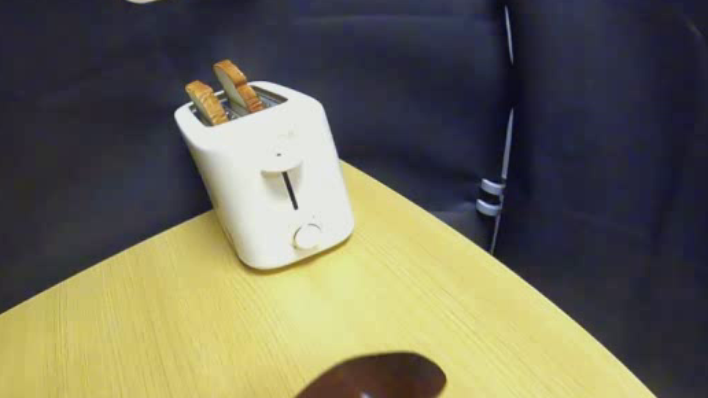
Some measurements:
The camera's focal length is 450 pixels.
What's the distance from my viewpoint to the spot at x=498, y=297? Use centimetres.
36.4 centimetres
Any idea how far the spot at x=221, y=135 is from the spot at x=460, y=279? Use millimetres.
254 millimetres
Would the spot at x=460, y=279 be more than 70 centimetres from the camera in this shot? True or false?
false
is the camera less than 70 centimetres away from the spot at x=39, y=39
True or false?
true
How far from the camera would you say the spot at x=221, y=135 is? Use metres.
0.375 metres
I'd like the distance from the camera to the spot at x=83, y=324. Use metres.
0.401 metres
